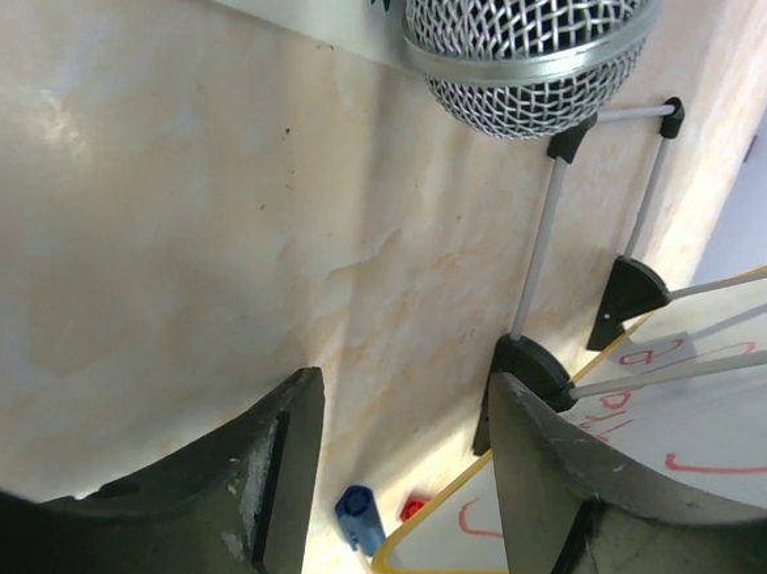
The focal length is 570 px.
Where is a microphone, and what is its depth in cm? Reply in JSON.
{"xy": [525, 62], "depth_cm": 9.9}
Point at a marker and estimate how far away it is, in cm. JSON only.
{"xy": [356, 509], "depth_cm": 19.5}
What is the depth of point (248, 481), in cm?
8.3
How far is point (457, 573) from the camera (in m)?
0.157
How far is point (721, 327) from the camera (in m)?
0.262
